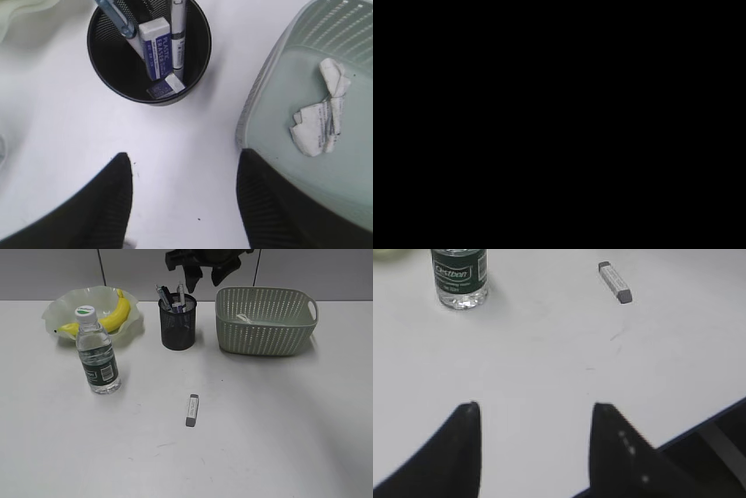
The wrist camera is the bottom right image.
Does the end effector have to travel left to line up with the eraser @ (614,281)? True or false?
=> false
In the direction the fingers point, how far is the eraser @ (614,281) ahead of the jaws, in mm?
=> 400 mm
